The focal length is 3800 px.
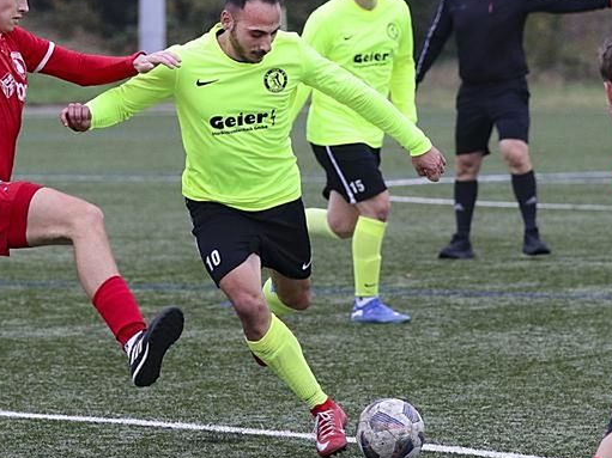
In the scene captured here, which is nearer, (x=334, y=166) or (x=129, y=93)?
(x=129, y=93)

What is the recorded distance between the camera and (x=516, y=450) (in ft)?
44.4

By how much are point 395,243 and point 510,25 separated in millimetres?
2302

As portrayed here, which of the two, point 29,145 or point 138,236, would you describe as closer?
point 138,236

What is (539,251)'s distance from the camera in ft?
86.8

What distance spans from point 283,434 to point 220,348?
428cm

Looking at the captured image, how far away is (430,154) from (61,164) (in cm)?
3334

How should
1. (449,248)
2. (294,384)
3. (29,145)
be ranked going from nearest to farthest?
(294,384) < (449,248) < (29,145)

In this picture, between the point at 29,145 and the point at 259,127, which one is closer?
the point at 259,127

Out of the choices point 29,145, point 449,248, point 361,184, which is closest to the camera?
point 361,184

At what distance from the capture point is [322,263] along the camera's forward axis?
25766 mm

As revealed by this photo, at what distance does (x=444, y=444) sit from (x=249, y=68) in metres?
1.68

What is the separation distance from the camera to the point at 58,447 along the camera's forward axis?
13909 millimetres

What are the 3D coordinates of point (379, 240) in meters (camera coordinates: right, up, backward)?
(0.40, -0.06, -20.61)

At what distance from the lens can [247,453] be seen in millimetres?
13689

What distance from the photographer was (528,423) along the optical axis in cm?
1450

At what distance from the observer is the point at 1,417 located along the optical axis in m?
15.1

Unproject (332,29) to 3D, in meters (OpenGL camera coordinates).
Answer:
(0.15, 1.11, -21.11)

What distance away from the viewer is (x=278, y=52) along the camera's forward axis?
1465 cm

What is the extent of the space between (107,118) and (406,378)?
3060 mm

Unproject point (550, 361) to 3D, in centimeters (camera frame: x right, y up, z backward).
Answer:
(113, -61, -1755)

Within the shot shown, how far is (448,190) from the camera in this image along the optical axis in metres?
37.5

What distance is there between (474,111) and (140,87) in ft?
41.0
